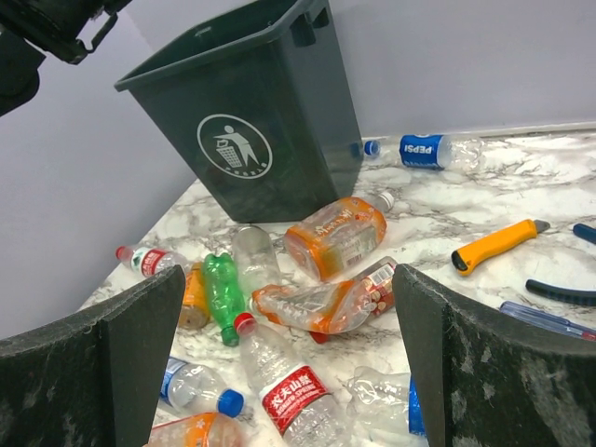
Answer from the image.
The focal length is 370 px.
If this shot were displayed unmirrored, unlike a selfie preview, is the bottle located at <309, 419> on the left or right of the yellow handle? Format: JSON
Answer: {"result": "left"}
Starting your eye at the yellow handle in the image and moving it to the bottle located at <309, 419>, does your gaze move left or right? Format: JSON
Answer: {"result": "left"}
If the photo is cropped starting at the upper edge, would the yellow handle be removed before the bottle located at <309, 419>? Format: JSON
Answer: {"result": "yes"}
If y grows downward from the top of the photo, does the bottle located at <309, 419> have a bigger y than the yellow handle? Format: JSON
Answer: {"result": "yes"}
